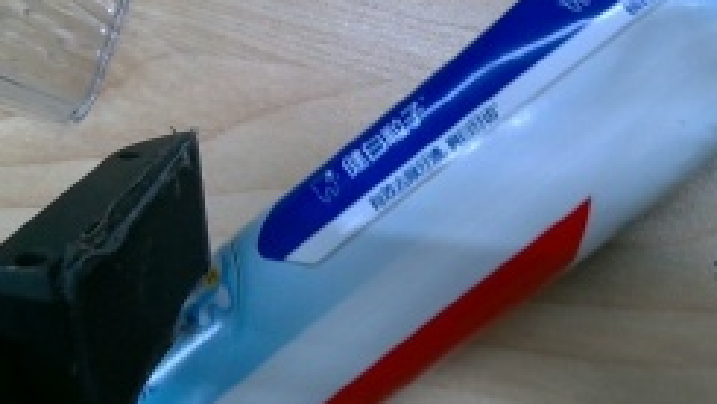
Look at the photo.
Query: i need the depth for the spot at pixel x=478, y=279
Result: Around 4.0 in.
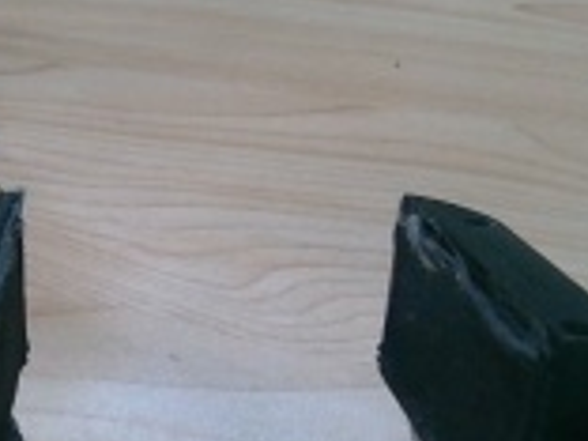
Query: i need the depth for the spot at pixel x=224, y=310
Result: Around 8.8 in.
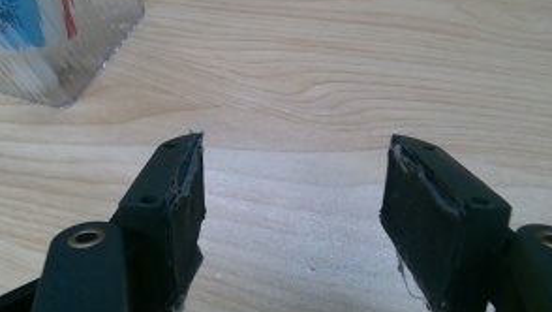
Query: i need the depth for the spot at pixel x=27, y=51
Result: Around 6.5 in.
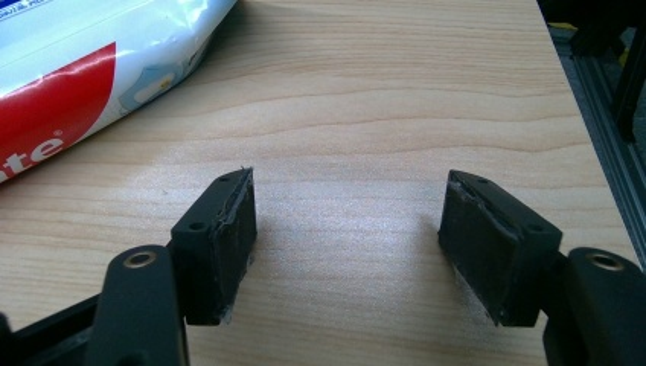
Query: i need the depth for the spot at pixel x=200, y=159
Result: Around 4.8 in.
